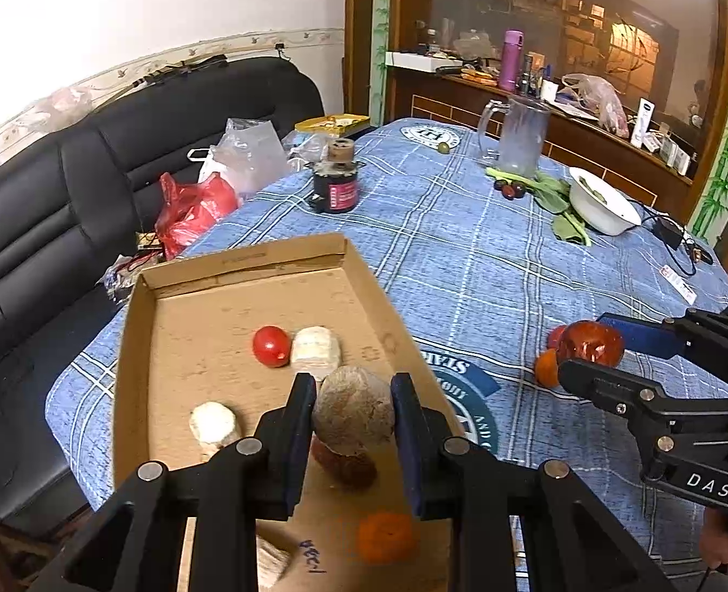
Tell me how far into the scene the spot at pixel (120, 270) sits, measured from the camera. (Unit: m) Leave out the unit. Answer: 0.751
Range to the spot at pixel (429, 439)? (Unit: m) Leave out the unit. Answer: 0.083
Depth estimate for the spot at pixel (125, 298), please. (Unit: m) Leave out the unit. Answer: 0.697
